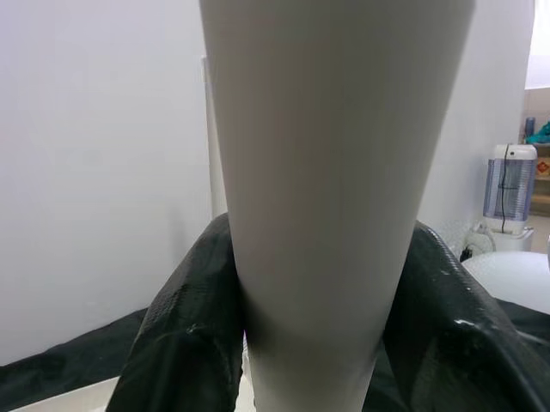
Going straight from the spot at <253, 307> to the small appliance at pixel <509, 184> covers 127 centimetres.
The small appliance at pixel <509, 184> is at a depth of 110 centimetres.
Measured in 3D, the distance from the spot at <491, 206> to the spot at <40, 374> is 123 centimetres.
